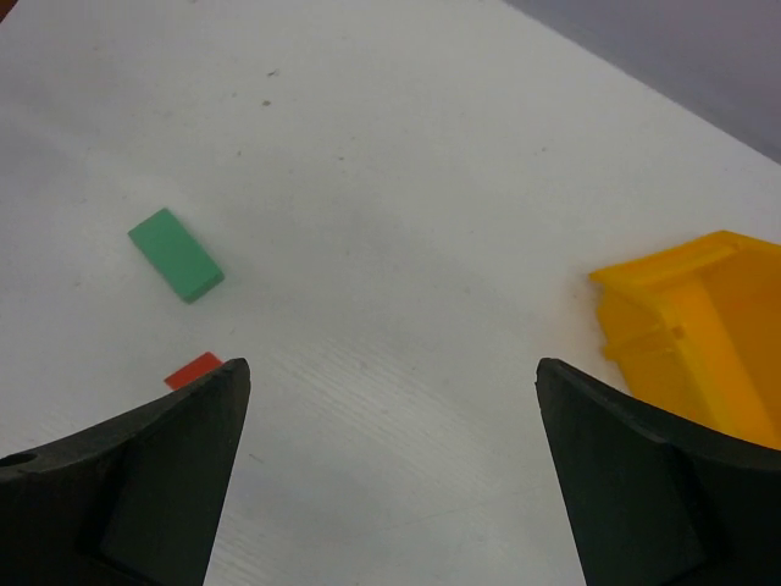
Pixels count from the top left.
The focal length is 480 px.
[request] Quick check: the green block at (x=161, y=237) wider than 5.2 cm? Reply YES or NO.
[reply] NO.
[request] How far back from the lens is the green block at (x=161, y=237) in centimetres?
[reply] 30.1 cm.
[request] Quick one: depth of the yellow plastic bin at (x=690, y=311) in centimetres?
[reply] 36.6 cm.
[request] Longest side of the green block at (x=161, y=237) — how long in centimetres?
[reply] 5.9 cm.
